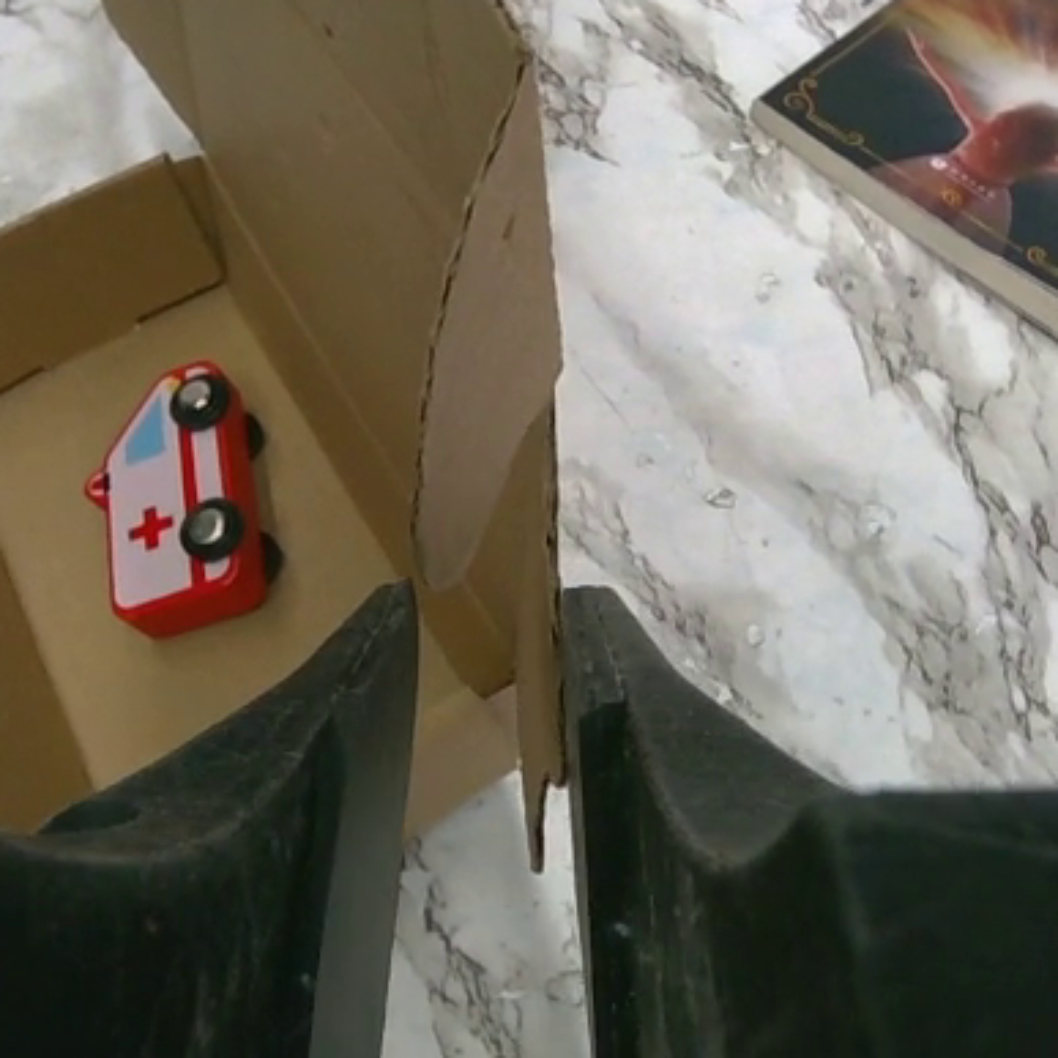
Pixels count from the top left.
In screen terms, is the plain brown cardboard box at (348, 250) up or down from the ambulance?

Up.

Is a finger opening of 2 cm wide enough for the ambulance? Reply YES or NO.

NO.

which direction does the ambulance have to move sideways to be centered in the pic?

Right.

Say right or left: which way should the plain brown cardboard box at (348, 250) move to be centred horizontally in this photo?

Right.

